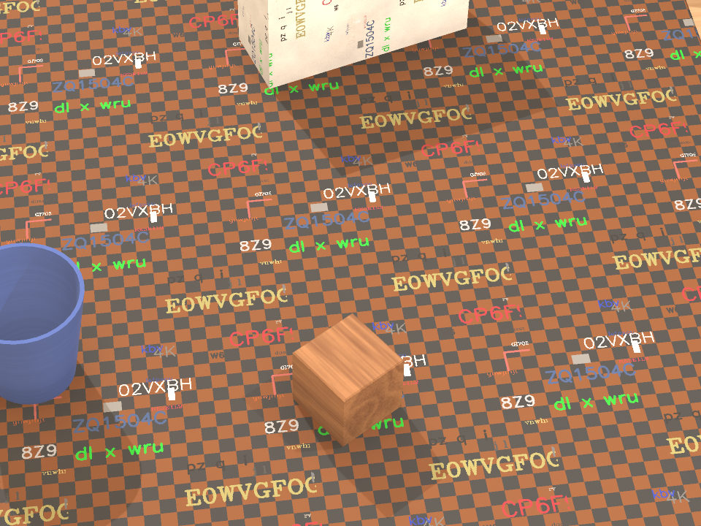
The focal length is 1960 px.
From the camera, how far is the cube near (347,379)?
Relative to the camera, the cube near (347,379) sits at a depth of 1.29 m.
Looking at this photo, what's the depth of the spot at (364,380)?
The spot at (364,380) lies at roughly 1.29 m from the camera.
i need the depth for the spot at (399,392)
The distance from the camera to the spot at (399,392) is 1.32 m.
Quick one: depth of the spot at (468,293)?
The spot at (468,293) sits 1.41 m from the camera.
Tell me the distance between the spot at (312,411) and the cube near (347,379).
A string stretched from the spot at (312,411) to the cube near (347,379) would measure 0.05 m.
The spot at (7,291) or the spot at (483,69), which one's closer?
Of the spot at (483,69) and the spot at (7,291), the camera is closer to the spot at (7,291).
